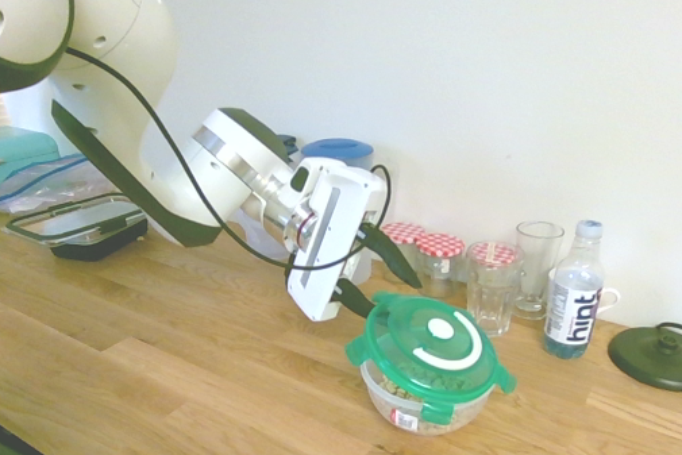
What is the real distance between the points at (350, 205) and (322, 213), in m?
0.051
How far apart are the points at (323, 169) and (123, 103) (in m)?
0.230
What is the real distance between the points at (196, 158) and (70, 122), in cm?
16.4
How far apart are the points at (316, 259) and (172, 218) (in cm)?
17.2
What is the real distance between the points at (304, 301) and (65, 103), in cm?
33.8
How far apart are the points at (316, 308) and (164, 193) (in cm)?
22.2
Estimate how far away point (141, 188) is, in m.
0.520
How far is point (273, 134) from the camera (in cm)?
62.7
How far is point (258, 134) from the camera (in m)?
0.601
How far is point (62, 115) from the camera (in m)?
0.431
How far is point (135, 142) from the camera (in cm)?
47.6
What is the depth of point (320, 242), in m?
0.643
